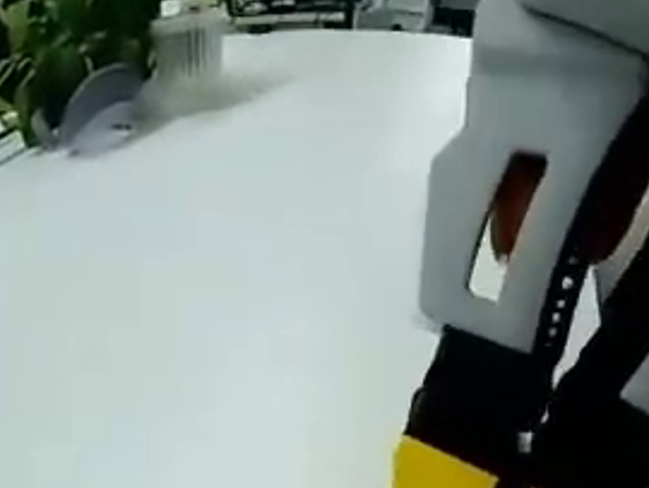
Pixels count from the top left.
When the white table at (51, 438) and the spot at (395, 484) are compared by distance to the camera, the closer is the spot at (395, 484).
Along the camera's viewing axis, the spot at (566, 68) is 3in out.
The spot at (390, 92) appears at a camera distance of 25in.
